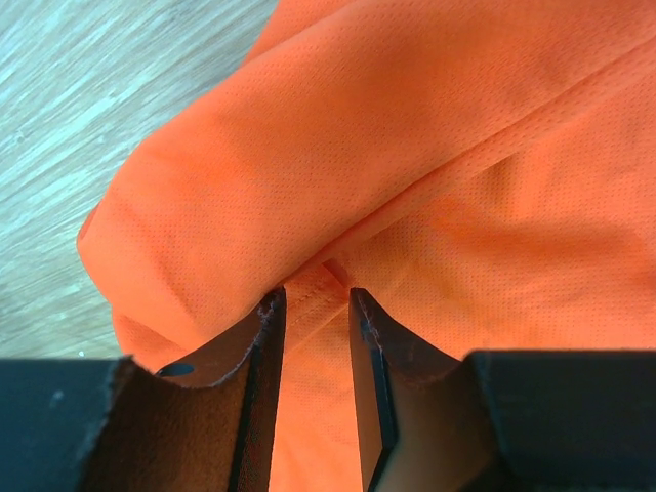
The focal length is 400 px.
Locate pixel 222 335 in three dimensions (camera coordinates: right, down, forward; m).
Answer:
(-0.026, 0.021, 0.099)

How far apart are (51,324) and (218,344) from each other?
21.5 centimetres

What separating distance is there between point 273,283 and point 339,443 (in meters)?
0.09

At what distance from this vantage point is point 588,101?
0.12 meters

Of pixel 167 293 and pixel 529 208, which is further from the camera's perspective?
pixel 167 293

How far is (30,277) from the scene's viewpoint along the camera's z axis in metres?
0.24

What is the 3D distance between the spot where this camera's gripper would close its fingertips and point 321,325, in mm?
19

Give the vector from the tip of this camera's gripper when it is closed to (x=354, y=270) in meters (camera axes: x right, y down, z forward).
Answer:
(0.013, -0.010, 0.009)

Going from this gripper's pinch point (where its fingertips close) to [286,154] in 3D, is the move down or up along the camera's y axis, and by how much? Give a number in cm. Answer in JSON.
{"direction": "up", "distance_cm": 5.0}

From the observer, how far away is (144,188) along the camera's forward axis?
0.497 feet

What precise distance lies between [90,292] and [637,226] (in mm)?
251

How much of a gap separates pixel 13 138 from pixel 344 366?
197mm

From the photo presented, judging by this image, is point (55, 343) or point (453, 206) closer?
point (453, 206)

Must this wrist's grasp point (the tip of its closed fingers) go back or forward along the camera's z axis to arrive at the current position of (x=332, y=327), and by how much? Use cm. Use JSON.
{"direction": "forward", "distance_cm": 1.9}

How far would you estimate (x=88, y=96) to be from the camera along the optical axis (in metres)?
0.17

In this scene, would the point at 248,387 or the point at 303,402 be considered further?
the point at 303,402

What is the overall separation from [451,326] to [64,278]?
0.21 metres

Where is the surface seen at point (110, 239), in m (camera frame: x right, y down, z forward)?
(-0.085, -0.003, 0.156)

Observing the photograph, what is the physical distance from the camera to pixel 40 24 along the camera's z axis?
169mm

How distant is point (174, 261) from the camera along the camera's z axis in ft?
0.50

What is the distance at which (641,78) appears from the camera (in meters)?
0.11

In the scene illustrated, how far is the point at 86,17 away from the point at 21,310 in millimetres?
188

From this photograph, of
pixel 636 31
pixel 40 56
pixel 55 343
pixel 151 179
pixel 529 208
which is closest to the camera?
pixel 636 31

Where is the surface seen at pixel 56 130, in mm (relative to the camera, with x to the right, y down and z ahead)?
(-128, -55, 188)

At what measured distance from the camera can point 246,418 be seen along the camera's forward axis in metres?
0.07

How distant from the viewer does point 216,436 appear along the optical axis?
5.5cm

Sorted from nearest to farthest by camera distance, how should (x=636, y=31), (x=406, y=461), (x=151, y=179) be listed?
(x=406, y=461) < (x=636, y=31) < (x=151, y=179)
